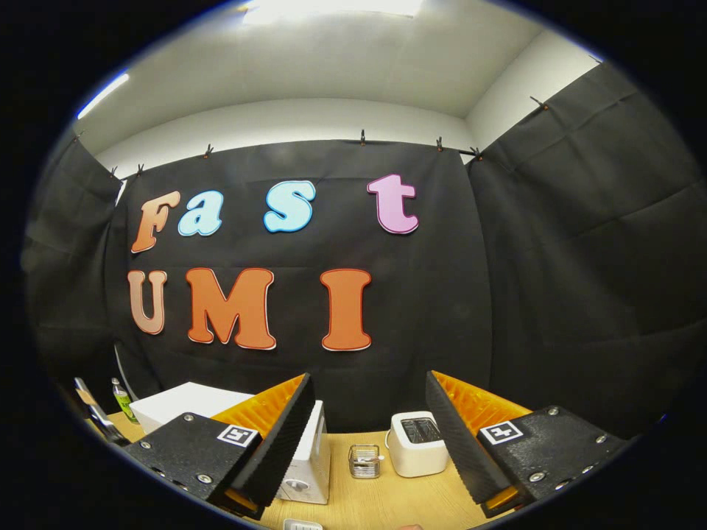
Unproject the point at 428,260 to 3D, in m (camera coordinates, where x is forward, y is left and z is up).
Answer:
(0.819, -0.272, 0.017)

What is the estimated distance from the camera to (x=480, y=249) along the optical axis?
0.847 m

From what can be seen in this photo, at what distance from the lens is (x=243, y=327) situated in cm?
70.8

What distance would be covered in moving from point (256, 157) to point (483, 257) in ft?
3.528

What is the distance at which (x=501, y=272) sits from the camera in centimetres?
79.6

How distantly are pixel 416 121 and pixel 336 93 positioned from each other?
75.0 centimetres

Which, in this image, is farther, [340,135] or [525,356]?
[340,135]

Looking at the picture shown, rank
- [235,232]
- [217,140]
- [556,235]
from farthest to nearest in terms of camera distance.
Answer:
[217,140] → [235,232] → [556,235]

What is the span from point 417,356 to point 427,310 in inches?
7.39

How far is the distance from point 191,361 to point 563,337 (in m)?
1.290

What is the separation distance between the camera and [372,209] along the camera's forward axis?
85.0 centimetres

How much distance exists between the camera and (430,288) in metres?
0.790

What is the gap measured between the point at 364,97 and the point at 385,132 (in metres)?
0.584

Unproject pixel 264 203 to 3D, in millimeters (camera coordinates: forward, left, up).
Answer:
(824, 339, 265)

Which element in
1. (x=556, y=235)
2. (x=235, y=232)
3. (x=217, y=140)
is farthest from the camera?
(x=217, y=140)

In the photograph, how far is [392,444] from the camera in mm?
427

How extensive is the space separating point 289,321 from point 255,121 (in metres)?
1.656

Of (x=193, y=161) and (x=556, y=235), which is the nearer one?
(x=556, y=235)

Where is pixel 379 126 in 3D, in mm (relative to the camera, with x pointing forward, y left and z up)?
(1479, -177, 1178)

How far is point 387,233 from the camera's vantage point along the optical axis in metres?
0.830

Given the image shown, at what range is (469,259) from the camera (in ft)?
2.729

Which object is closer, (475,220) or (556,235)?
(556,235)

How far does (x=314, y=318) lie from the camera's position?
2.410 feet
